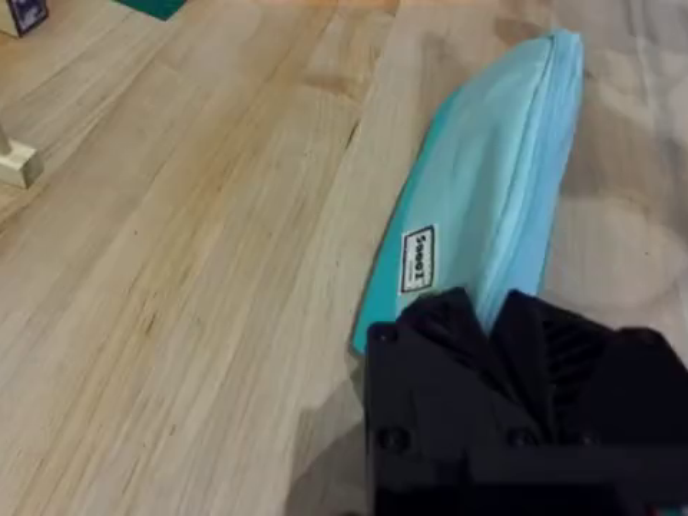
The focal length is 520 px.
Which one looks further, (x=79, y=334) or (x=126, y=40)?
(x=126, y=40)

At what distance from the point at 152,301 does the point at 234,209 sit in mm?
68

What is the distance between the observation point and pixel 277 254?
0.906ft

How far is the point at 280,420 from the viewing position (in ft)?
0.75

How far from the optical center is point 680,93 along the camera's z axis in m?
0.46

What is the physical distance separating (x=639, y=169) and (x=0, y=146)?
40.6 cm

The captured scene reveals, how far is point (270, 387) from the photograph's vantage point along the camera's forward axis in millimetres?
235

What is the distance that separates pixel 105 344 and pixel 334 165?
0.537ft

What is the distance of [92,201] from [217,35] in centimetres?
16.4

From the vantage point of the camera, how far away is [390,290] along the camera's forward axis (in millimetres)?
229

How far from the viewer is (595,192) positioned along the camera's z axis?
0.36 meters

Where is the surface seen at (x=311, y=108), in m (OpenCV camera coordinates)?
(-0.021, -0.099, 0.345)

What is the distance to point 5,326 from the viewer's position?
22.7 cm

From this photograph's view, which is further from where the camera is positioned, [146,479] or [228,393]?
[228,393]

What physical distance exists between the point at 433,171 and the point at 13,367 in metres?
0.20

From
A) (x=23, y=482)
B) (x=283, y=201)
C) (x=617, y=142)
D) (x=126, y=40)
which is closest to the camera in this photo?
(x=23, y=482)

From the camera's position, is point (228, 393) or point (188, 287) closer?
point (228, 393)

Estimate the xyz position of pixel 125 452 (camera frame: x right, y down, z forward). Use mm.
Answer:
(-87, 77, 209)

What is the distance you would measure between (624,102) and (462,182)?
291 millimetres

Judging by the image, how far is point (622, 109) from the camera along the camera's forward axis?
423mm

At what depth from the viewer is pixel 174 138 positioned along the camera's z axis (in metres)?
0.31

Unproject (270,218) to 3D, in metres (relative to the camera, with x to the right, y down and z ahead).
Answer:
(-0.041, -0.022, 0.289)

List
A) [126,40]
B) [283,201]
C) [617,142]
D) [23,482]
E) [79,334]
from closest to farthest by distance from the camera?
1. [23,482]
2. [79,334]
3. [283,201]
4. [126,40]
5. [617,142]
